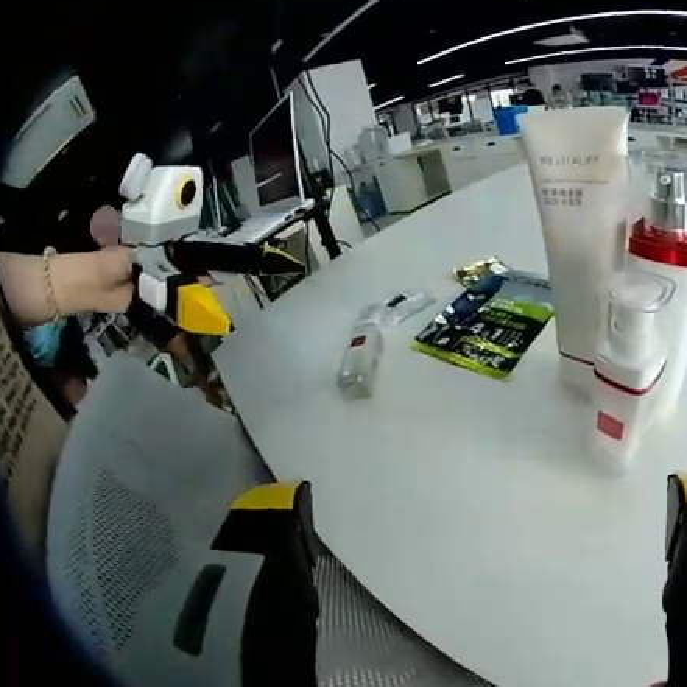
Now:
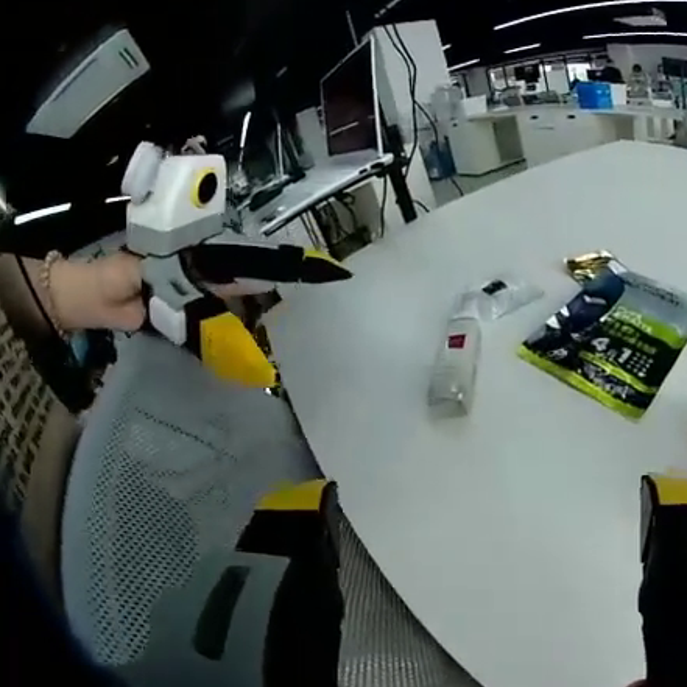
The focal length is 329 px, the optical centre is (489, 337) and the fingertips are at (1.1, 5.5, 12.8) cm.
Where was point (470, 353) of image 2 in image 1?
[370, 349]
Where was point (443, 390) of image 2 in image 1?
[343, 376]
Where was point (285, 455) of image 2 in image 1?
[239, 465]
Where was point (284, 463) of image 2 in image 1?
[238, 472]
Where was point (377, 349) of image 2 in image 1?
[304, 361]
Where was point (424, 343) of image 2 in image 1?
[338, 350]
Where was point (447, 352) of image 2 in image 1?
[351, 350]
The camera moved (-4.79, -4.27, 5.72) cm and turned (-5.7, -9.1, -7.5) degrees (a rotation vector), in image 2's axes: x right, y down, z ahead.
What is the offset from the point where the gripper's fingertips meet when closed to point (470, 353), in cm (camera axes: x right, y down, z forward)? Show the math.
Same point in image 1: (370, 349)
Lens distortion: small
Without the rotation = (370, 349) rotated by (5.7, 9.1, 7.5) degrees = (428, 305)
Parallax in y = 305 − 353 = -48 px
Pixels from centre = 305 − 337 = -32 px
Depth = (focal length × move down − pixels from centre × move ahead) / parallax = (329 × (-4.27) − (-32) × 5.72) / (-48) = (-1404.83 − (-183.04)) / (-48) = -1221.79 / (-48) = 25.5 cm
Right of the camera = (x − centre x) × depth / focal length = (470 − 489) × 25.5 / 329 = -1.5 cm
Down from the camera = (y − centre y) × depth / focal length = (353 − 337) × 25.5 / 329 = 1.2 cm
From the fingertips = (right, down, depth) − fingertips = (-1.5, 1.2, 25.5) − (1.1, 5.5, 12.8) = (-2.6, -4.3, 12.7) cm
Is that point where the fingertips would close? no
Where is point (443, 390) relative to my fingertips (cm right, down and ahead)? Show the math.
Same point in image 1: (343, 376)
Lens distortion: small
Without the rotation = (343, 376) rotated by (5.7, 9.1, 7.5) degrees = (401, 327)
Parallax in y = 327 − 390 = -63 px
Pixels from centre = 327 − 337 = -10 px
Depth = (focal length × move down − pixels from centre × move ahead) / parallax = (329 × (-4.27) − (-10) × 5.72) / (-63) = (-1404.83 − (-57.2)) / (-63) = -1347.63 / (-63) = 21.4 cm
Right of the camera = (x − centre x) × depth / focal length = (443 − 489) × 21.4 / 329 = -3.0 cm
Down from the camera = (y − centre y) × depth / focal length = (390 − 337) × 21.4 / 329 = 3.4 cm
From the fingertips = (right, down, depth) − fingertips = (-3.0, 3.4, 21.4) − (1.1, 5.5, 12.8) = (-4.1, -2.1, 8.6) cm
Is that point where the fingertips would close? no
